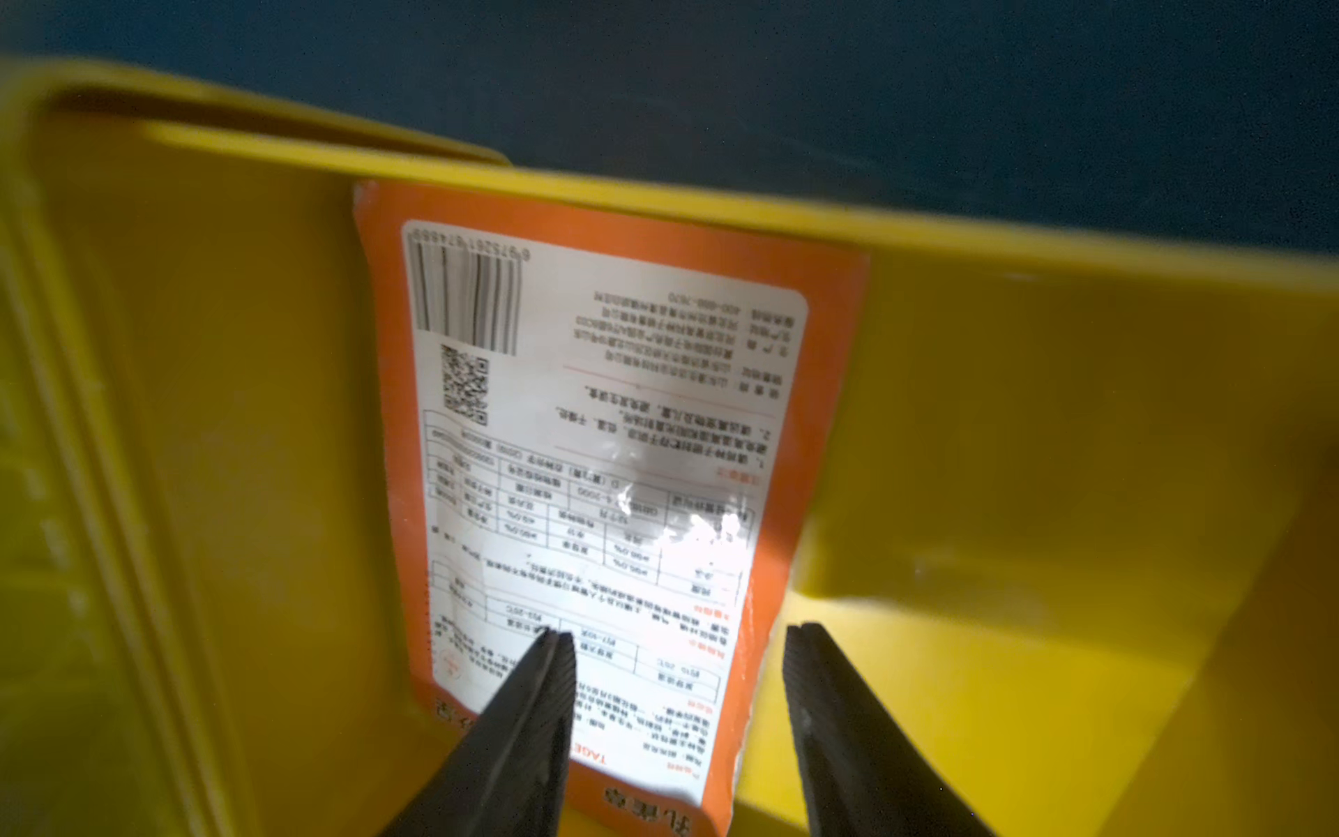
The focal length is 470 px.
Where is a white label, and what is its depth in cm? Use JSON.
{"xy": [607, 373], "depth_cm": 9.1}
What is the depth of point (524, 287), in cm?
8.9
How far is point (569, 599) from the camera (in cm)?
10.8
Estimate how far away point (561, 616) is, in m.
0.110
